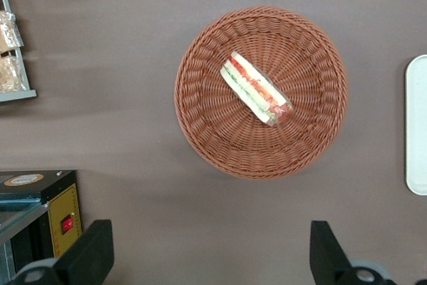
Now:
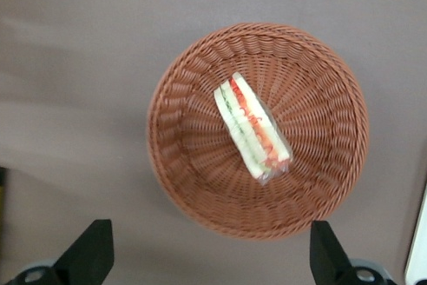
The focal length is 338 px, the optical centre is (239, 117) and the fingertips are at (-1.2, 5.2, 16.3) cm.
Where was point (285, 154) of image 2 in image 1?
[283, 100]
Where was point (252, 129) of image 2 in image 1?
[254, 90]
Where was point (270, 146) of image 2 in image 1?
[270, 97]
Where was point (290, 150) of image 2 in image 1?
[288, 100]
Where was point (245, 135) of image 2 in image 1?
[250, 95]
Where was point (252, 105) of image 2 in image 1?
[250, 72]
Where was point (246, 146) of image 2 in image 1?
[253, 102]
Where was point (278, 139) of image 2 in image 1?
[275, 91]
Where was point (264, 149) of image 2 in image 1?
[266, 100]
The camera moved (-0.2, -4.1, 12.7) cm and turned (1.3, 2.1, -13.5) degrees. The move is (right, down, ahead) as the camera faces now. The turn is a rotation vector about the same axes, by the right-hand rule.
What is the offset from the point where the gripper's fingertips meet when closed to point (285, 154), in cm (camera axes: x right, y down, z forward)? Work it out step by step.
Match in image 1: (283, 100)
Lens distortion: small
With the camera's turn undone = (283, 100) rotated by (-1.3, -2.1, 13.5) degrees = (272, 117)
Parallax in y = 117 − 154 = -37 px
Pixels from centre = 117 − 117 = 0 px
Depth = (focal length × move down − pixels from centre × move ahead) / parallax = (338 × (-4.1) − 0 × 12.7) / (-37) = (-1385.8 − 0) / (-37) = -1385.8 / (-37) = 37.5 cm
Right of the camera = (x − centre x) × depth / focal length = (285 − 239) × 37.5 / 338 = 5.1 cm
Down from the camera = (y − centre y) × depth / focal length = (154 − 117) × 37.5 / 338 = 4.1 cm
Offset = (right, down, depth) − fingertips = (5.1, 4.1, 37.5) − (-1.2, 5.2, 16.3) = (6.3, -1.1, 21.2) cm
If I closed now, would that point be between the fingertips? no
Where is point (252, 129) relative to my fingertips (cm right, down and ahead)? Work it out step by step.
Match in image 1: (254, 90)
Lens distortion: small
With the camera's turn undone = (254, 90) rotated by (-1.3, -2.1, 13.5) degrees = (247, 100)
Parallax in y = 100 − 129 = -29 px
Pixels from centre = 100 − 117 = -17 px
Depth = (focal length × move down − pixels from centre × move ahead) / parallax = (338 × (-4.1) − (-17) × 12.7) / (-29) = (-1385.8 − (-215.9)) / (-29) = -1169.9 / (-29) = 40.3 cm
Right of the camera = (x − centre x) × depth / focal length = (252 − 239) × 40.3 / 338 = 1.5 cm
Down from the camera = (y − centre y) × depth / focal length = (129 − 117) × 40.3 / 338 = 1.4 cm
Offset = (right, down, depth) − fingertips = (1.5, 1.4, 40.3) − (-1.2, 5.2, 16.3) = (2.7, -3.8, 24.0) cm
If I closed now, would that point be between the fingertips? no
